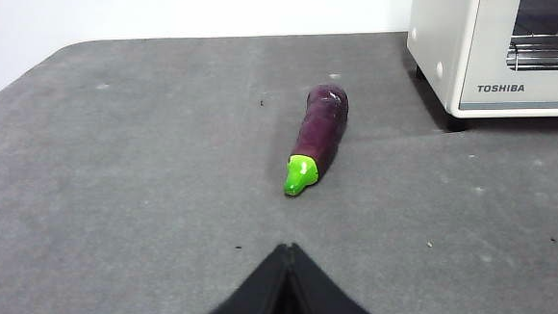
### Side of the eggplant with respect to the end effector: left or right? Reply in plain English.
With the gripper as reference, the eggplant sits to the right.

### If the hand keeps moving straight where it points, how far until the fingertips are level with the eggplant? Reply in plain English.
Only counting the approach direction, the eggplant is forward of the fingertip plane by 28.1 centimetres.

